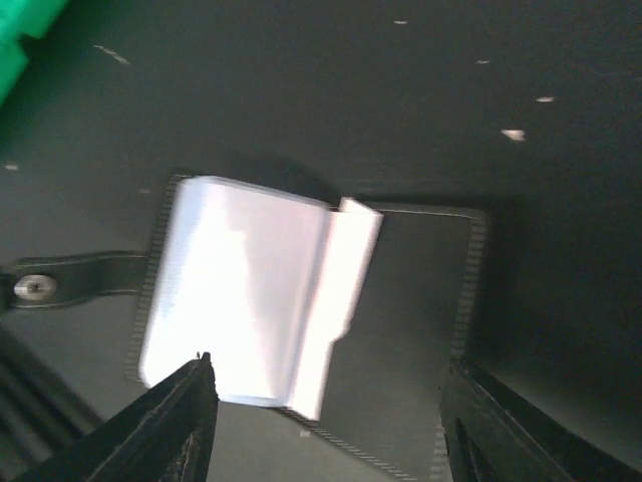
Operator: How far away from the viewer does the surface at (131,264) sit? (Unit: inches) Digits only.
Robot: 6.8
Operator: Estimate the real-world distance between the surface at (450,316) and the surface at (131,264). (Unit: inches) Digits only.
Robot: 5.4
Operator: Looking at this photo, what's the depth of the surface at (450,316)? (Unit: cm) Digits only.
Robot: 15.8
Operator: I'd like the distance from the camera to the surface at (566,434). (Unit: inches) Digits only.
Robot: 2.4
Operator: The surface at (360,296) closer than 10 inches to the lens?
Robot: Yes.
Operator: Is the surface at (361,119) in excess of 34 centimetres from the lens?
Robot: No.
